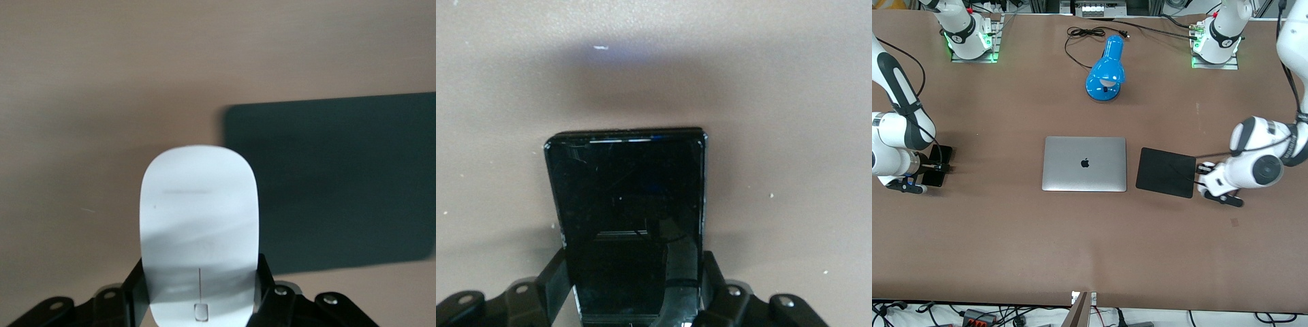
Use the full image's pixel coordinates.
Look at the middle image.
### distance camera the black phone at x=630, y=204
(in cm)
Roughly 12.3 cm.

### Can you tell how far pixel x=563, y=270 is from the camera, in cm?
The camera is 13.8 cm from pixel x=563, y=270.

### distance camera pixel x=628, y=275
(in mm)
About 136 mm from the camera.

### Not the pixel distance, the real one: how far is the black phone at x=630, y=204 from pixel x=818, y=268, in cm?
Close to 12.3 cm.

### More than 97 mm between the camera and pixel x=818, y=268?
Yes

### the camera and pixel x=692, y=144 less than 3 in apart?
No

